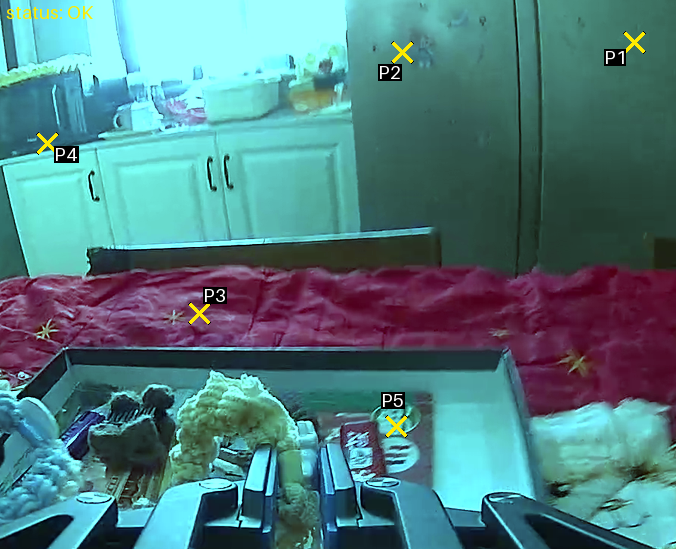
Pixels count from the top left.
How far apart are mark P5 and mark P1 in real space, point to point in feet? 4.0 feet
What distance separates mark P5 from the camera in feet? 1.1 feet
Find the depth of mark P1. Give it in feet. 3.7 feet
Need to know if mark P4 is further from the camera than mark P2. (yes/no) yes
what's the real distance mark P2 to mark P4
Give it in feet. 4.4 feet
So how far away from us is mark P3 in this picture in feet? 1.6 feet
